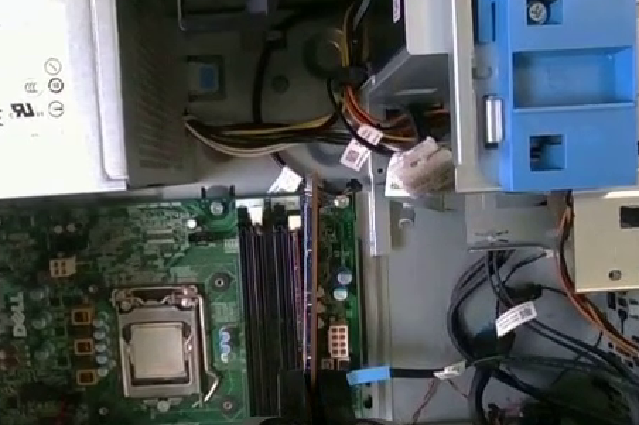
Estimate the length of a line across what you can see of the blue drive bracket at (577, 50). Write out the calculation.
Physical size ≈ 4.5 cm
Endpoints: (478, 50), (636, 50)
Size in pixels = 636 - 478 = 158 px
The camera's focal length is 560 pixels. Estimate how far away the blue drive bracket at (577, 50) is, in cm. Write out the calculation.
Depth = focal length * physical size / size in pixels = 560 * 4.5 / 158 = 15.9 cm
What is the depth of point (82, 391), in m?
0.34
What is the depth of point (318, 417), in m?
0.14
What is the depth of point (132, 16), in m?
0.20
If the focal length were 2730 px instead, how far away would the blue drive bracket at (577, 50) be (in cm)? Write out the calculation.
Depth = focal length * physical size / size in pixels = 2730 * 4.5 / 158 = 77.8 cm
